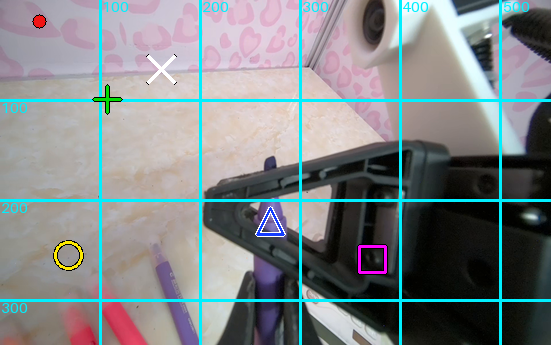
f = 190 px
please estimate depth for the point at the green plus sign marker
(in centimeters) About 35.4 centimetres.
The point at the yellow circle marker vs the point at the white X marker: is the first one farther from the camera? No.
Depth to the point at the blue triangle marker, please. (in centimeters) About 7.9 centimetres.
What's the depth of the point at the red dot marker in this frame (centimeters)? About 31.3 centimetres.
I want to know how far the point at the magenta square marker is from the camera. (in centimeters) About 7.2 centimetres.
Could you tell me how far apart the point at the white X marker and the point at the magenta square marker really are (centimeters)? About 55.8 centimetres.
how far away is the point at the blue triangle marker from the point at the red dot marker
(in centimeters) About 50.5 centimetres.
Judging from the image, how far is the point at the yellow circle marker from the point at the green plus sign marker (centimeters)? About 26.0 centimetres.
